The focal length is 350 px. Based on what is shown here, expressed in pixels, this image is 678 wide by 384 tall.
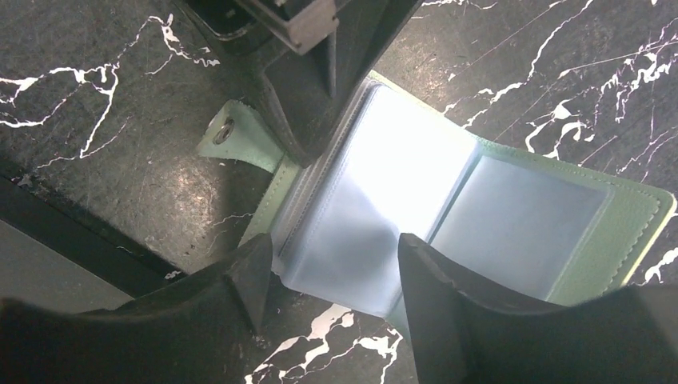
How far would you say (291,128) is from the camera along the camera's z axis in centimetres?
11.6

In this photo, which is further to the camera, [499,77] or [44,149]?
[499,77]

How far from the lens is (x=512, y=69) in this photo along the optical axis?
0.17 meters

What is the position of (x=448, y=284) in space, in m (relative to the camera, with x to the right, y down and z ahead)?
(0.026, 0.021, 0.083)

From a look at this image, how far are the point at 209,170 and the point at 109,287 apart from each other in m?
0.06

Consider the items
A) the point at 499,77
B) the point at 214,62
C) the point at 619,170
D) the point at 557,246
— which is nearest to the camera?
the point at 557,246

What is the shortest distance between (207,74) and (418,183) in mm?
103

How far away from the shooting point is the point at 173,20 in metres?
0.14

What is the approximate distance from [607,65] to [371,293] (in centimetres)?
17.1

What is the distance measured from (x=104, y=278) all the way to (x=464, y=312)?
0.13 meters

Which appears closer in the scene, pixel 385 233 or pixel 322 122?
pixel 322 122

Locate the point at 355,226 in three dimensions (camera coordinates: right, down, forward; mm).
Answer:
(7, 14, 155)

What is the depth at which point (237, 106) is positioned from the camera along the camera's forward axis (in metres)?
0.15

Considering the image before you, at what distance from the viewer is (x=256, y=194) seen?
0.522 ft

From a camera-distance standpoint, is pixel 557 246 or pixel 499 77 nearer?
pixel 557 246

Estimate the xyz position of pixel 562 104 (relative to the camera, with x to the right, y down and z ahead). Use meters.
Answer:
(0.117, -0.048, 0.180)

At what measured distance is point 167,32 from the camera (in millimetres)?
139

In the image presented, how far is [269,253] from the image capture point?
0.440 ft

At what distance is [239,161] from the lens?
0.508 ft

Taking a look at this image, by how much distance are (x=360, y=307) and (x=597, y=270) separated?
0.09m

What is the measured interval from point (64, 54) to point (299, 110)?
0.328ft

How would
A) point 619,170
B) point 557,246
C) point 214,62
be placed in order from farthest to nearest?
point 619,170
point 214,62
point 557,246

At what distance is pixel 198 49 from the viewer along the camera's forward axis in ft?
0.47
